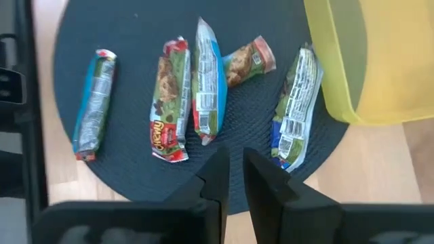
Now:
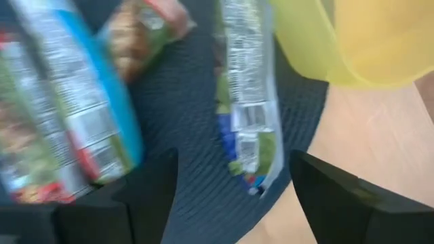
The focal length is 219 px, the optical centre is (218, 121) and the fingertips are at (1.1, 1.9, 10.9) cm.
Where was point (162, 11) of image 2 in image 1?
[263, 56]
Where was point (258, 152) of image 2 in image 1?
[290, 149]
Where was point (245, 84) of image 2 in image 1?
[295, 108]
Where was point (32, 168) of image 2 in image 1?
[166, 113]
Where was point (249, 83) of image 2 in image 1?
[297, 108]
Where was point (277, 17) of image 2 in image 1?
[324, 78]
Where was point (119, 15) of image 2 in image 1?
[240, 51]
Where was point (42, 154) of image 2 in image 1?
[174, 107]
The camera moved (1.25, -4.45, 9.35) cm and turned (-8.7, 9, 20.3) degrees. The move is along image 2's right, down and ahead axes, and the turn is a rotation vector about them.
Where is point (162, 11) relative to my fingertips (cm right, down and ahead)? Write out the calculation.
Match in image 1: (263, 56)
Lens distortion: small
Corrected for the turn = (263, 56) rotated by (8.7, -9, -20.3) degrees = (198, 13)
Disparity in x = 198 - 162 = 36 px
Pixels from centre = 198 - 218 = -20 px
Depth = (focal length × move right - pixels from centre × move ahead) / disparity = (219 × 1.25 - (-20) × 9.35) / 36 = (273.75 - (-187)) / 36 = 460.75 / 36 = 12.8 cm
Right of the camera = (x - centre x) × depth / focal length = (162 - 218) × 12.8 / 219 = -3.3 cm
Down from the camera = (y - centre y) × depth / focal length = (11 - 121) × 12.8 / 219 = -6.4 cm
From the fingertips = (right, down, depth) - fingertips = (-3.3, -6.4, 12.8) - (1.1, 1.9, 10.9) = (-4.4, -8.3, 1.9) cm
Between the fingers? no
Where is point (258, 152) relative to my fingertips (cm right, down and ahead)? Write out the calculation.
Match in image 1: (290, 149)
Lens distortion: small
Corrected for the turn = (290, 149) rotated by (8.7, -9, -20.3) degrees = (253, 96)
Disparity in y = 96 - 152 = -56 px
Pixels from centre = 96 - 121 = -25 px
Depth = (focal length × move down - pixels from centre × move ahead) / disparity = (219 × (-4.45) - (-25) × 9.35) / (-56) = (-974.55 - (-233.75)) / (-56) = -740.8 / (-56) = 13.2 cm
Right of the camera = (x - centre x) × depth / focal length = (258 - 218) × 13.2 / 219 = 2.4 cm
Down from the camera = (y - centre y) × depth / focal length = (152 - 121) × 13.2 / 219 = 1.9 cm
From the fingertips = (right, down, depth) - fingertips = (2.4, 1.9, 13.2) - (1.1, 1.9, 10.9) = (1.3, 0.0, 2.3) cm
Between the fingers? no
